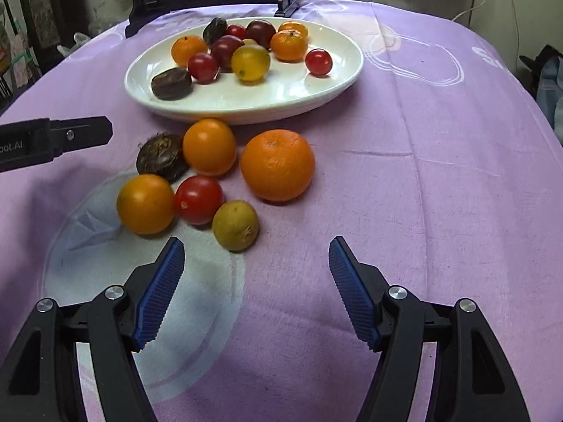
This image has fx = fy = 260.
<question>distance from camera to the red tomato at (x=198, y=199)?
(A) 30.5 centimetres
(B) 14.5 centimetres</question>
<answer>(B) 14.5 centimetres</answer>
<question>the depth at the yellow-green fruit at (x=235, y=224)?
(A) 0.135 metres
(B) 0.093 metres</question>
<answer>(A) 0.135 metres</answer>
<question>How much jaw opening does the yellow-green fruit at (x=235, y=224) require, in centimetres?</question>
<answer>2.8 centimetres.</answer>
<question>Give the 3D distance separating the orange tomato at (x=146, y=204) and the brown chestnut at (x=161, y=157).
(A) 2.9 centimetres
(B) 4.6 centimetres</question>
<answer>(B) 4.6 centimetres</answer>
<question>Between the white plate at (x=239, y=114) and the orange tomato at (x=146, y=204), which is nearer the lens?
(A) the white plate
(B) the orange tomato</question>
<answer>(B) the orange tomato</answer>
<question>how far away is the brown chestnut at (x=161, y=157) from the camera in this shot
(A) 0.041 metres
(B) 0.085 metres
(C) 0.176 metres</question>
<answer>(C) 0.176 metres</answer>
